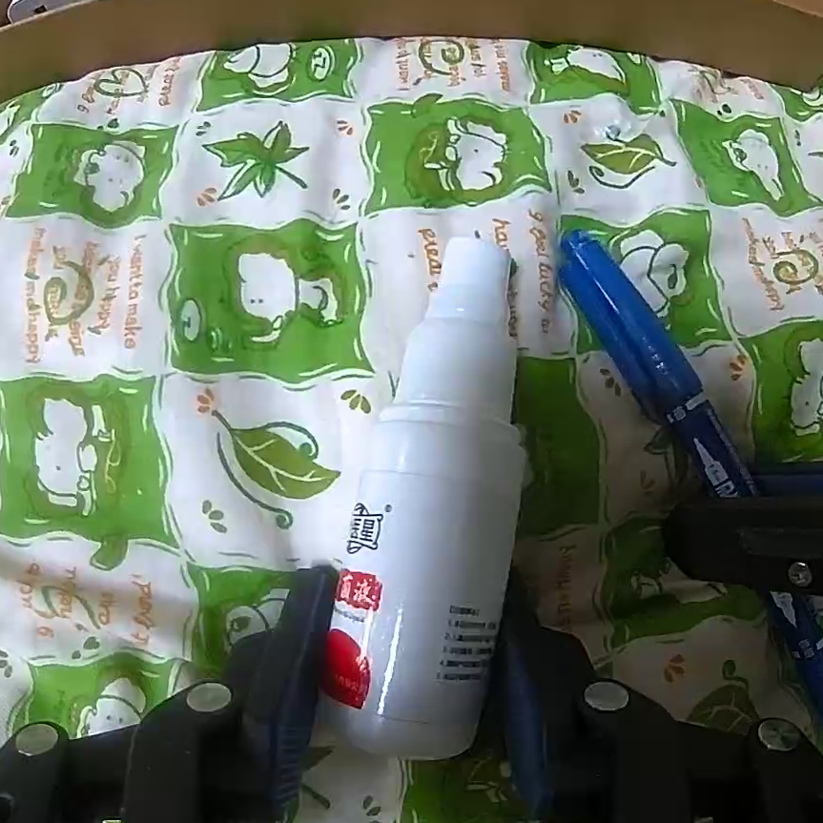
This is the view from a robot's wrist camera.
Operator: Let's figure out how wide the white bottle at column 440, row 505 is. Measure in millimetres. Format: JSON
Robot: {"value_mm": 28}
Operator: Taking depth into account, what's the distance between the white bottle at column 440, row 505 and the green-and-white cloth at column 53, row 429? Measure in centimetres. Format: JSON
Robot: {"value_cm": 8.4}
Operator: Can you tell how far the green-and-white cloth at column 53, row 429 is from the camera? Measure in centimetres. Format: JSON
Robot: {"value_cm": 11.1}
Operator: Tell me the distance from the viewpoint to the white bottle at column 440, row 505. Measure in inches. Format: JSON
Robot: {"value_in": 3.7}
